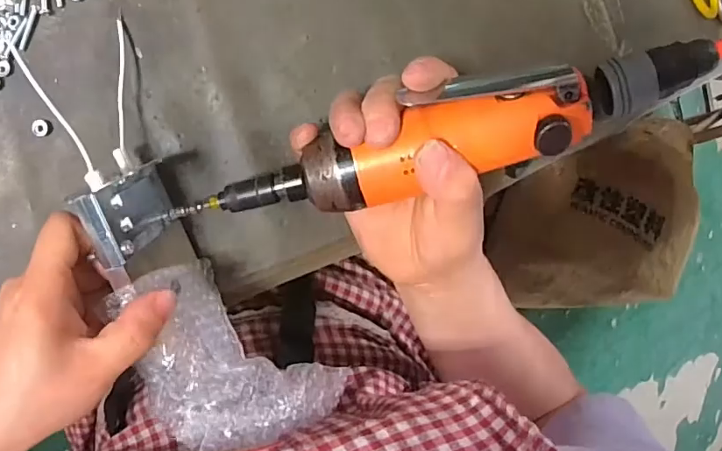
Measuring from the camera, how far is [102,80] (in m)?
0.257

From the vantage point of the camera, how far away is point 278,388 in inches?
10.55

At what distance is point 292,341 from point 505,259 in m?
0.868

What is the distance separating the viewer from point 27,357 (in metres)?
0.197

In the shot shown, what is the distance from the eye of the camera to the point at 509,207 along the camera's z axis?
119.7 cm

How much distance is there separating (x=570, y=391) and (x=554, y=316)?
3.457ft

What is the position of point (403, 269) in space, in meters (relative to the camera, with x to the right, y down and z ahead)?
(0.023, 0.024, 0.294)

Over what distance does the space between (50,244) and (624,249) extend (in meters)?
1.093

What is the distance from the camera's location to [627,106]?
23.2 cm

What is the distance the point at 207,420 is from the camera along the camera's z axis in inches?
9.23

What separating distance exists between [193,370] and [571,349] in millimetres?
1375

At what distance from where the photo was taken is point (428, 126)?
0.236 metres

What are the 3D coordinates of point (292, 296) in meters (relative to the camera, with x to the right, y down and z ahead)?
(-0.046, 0.050, 0.371)

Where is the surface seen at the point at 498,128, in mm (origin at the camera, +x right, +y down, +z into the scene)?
(63, -40, 235)

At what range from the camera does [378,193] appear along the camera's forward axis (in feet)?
0.801

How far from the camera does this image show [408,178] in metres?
0.240

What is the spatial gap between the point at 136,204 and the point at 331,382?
5.69 inches

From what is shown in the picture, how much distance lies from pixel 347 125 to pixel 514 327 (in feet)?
0.608
